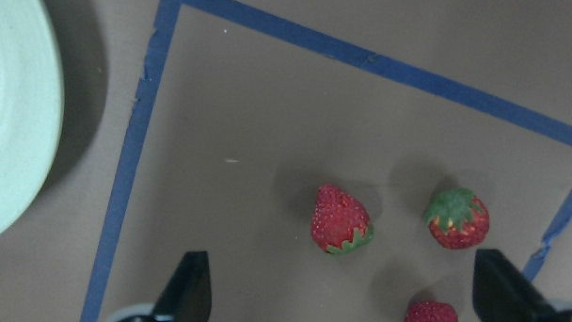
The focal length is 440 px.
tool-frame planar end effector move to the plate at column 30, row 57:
Left by 13.9 cm, up by 7.3 cm.
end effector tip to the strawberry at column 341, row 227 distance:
5.8 cm.
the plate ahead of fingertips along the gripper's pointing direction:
5.2 cm.
